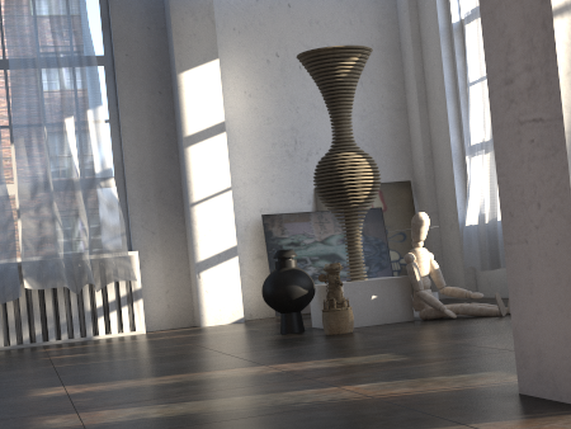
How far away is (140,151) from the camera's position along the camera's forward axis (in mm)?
12237

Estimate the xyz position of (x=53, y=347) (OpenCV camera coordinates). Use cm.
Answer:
(-221, 127, 1100)

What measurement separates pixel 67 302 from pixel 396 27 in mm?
4834

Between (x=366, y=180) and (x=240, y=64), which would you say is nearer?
(x=366, y=180)

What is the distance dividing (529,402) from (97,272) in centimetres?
781

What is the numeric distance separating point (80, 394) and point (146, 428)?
1.74m

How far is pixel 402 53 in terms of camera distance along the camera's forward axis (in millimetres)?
12945

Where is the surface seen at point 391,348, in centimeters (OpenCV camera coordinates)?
(64, 80, 671)

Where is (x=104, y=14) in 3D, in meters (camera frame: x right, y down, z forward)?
(-1.91, -2.13, 12.22)

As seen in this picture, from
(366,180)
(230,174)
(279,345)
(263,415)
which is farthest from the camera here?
(230,174)

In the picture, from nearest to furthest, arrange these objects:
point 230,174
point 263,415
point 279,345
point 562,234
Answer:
point 562,234 → point 263,415 → point 279,345 → point 230,174

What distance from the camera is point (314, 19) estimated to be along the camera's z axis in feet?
41.9

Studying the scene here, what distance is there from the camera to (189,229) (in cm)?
1202

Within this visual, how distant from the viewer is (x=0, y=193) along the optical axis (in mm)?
11539

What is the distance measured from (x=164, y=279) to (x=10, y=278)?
1.75 meters

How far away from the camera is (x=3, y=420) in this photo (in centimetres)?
513

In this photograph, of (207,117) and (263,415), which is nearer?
(263,415)

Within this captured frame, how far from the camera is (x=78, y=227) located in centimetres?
1133

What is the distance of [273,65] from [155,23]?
4.46ft

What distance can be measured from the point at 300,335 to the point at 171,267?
3707mm

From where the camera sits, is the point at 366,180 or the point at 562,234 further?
the point at 366,180

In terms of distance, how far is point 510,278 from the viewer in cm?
411

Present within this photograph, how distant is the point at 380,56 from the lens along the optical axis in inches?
509
